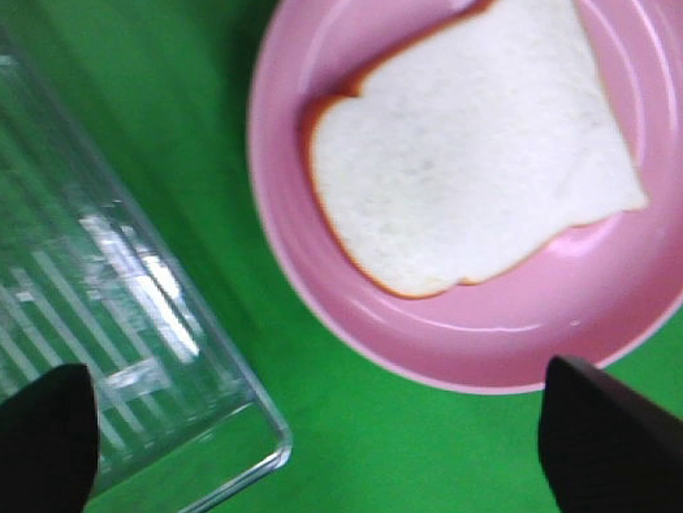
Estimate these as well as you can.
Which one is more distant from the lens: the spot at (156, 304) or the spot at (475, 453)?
The spot at (475, 453).

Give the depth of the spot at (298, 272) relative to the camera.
Roughly 25.5 centimetres.

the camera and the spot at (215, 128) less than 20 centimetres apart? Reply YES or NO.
NO.

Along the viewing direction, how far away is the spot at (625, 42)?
Roughly 28.1 centimetres.

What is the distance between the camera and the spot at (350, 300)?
Roughly 27.5 centimetres.

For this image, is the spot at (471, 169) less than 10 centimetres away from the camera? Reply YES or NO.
NO.

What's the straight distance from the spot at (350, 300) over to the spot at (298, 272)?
Roughly 3.2 centimetres.

